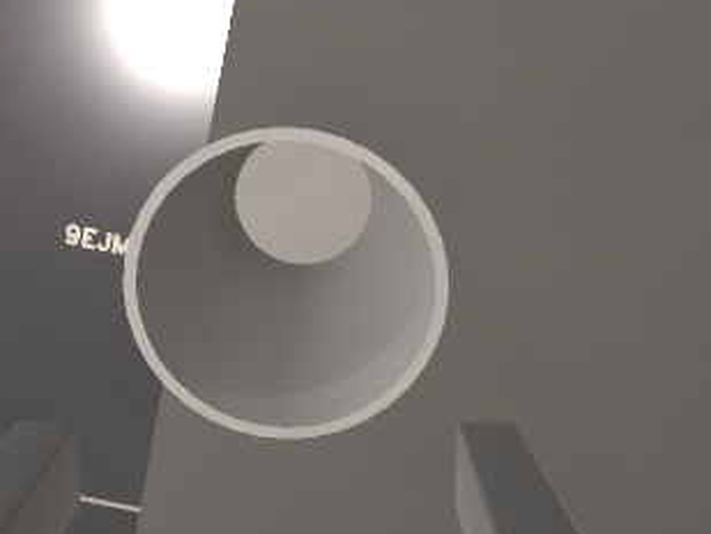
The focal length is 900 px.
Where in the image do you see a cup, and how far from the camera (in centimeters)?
(286, 281), 30.8 centimeters

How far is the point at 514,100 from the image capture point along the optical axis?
31.4 centimetres

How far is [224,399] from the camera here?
0.749 feet

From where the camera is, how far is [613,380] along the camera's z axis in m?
0.344

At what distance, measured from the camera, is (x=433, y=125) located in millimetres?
316

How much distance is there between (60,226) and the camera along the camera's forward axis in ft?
1.062
